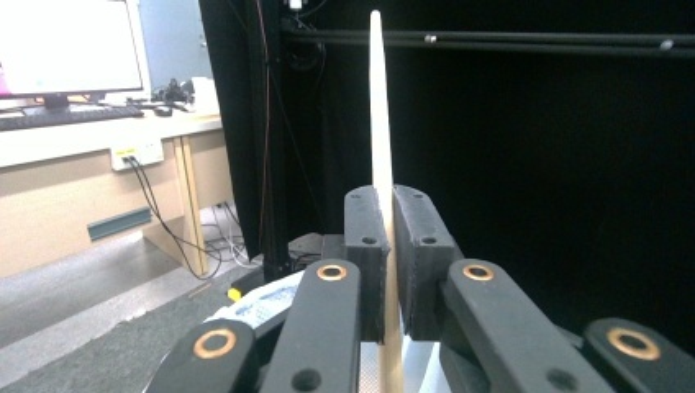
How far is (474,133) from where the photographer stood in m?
0.986

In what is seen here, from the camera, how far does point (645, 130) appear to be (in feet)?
2.474

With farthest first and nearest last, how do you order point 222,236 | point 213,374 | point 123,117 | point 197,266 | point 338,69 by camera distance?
1. point 222,236
2. point 197,266
3. point 123,117
4. point 338,69
5. point 213,374

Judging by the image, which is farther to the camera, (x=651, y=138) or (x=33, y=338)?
(x=33, y=338)

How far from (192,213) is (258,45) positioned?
773 mm

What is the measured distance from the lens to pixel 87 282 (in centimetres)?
157.3

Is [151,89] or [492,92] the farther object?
[151,89]

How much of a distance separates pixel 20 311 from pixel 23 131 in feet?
2.463

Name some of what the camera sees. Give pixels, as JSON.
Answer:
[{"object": "stick", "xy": [379, 123]}]

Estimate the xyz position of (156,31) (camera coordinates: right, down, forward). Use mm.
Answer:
(-2066, -1778, 3804)

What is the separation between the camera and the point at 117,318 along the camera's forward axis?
4.517ft

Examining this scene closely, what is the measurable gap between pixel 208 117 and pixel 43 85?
0.578 metres

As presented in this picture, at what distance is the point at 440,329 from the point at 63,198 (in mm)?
1431

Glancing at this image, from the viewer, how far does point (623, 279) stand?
33.84 inches

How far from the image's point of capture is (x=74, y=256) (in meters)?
1.749

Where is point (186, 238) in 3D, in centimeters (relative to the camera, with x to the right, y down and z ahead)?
(-71.4, 18.4, 156.3)

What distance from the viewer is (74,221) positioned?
1194 millimetres

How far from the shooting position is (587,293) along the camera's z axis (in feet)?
3.015
